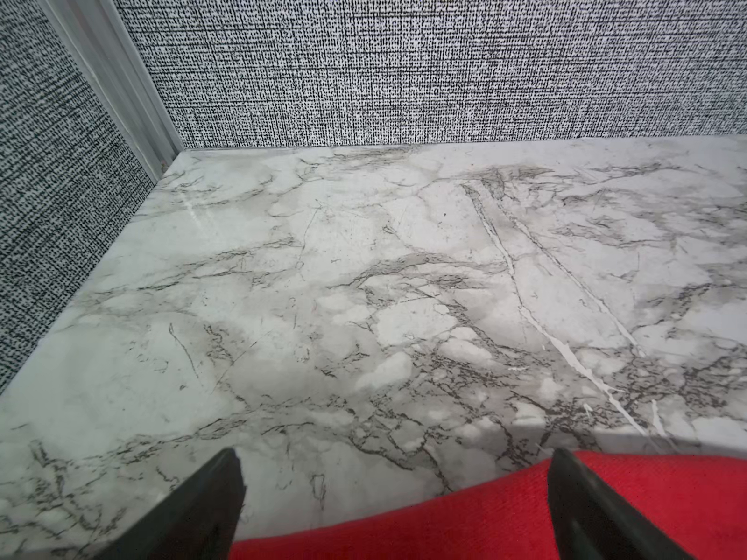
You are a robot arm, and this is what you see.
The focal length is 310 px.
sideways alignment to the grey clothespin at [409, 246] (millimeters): No grey clothespin in view
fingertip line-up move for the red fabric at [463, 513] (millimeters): 32 right / 51 down
